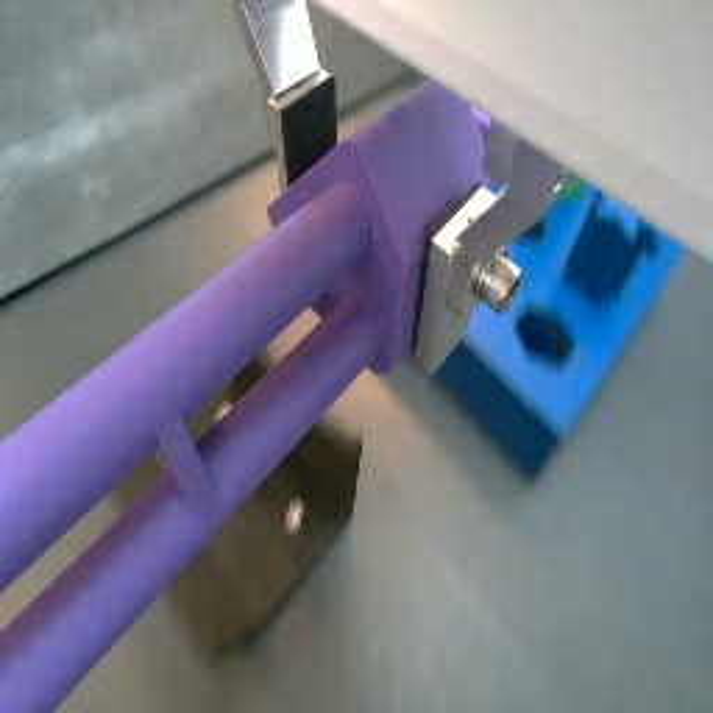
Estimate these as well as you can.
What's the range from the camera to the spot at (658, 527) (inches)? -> About 11.6 in
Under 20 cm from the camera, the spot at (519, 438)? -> No
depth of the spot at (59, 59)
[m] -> About 0.371 m
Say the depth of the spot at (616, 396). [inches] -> About 13.7 in
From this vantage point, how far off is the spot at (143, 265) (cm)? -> About 38.3 cm
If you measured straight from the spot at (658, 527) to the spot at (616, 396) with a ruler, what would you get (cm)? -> About 8.3 cm
